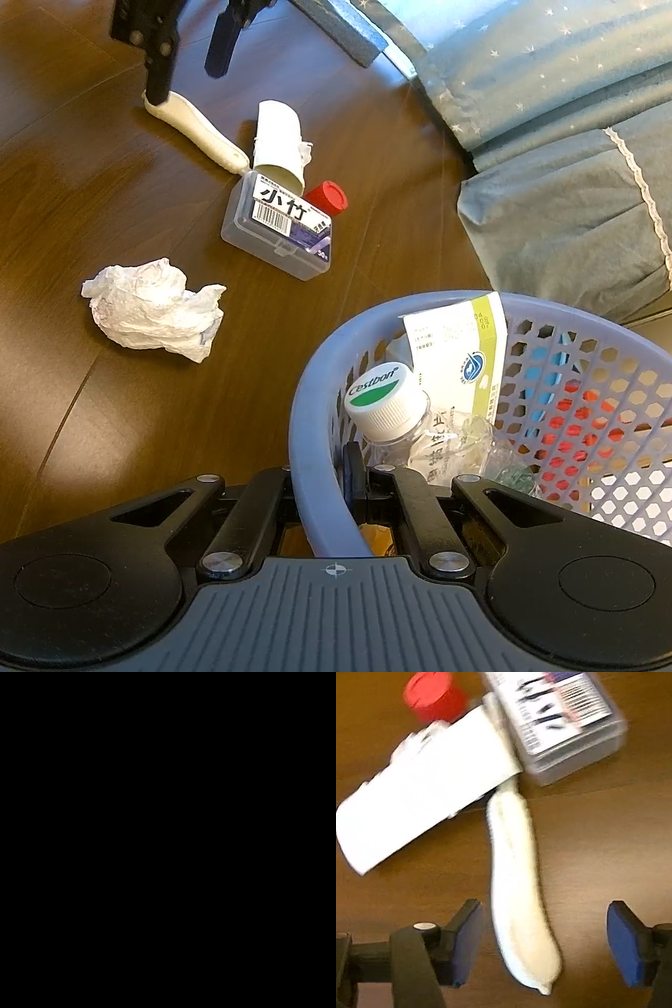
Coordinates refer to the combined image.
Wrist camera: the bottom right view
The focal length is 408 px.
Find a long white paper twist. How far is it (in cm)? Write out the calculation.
Location: (515, 889)
Edge pixels: (491, 894), (539, 883)
Apparent size = √((539 - 491)² + (894 - 883)²) = 49 px
Physical size ≈ 2.4 cm
Depth = focal length · physical size / apparent size = 408 · 2.4 / 49 = 20.0 cm
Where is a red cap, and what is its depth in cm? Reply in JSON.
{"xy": [433, 694], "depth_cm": 22.3}
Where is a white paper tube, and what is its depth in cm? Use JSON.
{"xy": [425, 789], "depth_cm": 20.7}
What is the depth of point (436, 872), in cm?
20.9
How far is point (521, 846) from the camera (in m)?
0.200
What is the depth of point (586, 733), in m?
0.196
